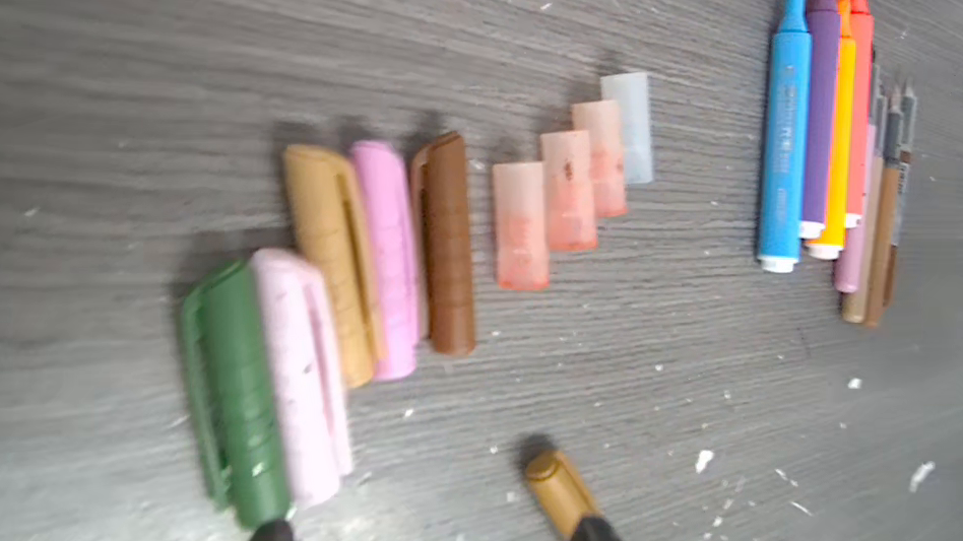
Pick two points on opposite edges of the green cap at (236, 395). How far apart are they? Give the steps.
Physical size ~ 1.9 cm
Opposite edges: (189, 403), (272, 390)
Size in the image = sqrt((272 - 189)**2 + (403 - 390)**2) = 84 px
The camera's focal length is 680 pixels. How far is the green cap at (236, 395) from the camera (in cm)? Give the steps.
Distance from the camera = focal length * physical size / size in the image = 680 * 1.9 / 84 = 15.4 cm
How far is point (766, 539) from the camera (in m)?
0.31
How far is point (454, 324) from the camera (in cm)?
19.0
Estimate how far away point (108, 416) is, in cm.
14.9
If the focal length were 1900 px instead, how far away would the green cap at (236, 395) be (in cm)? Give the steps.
Distance from the camera = focal length * physical size / size in the image = 1900 * 1.9 / 84 = 43.0 cm
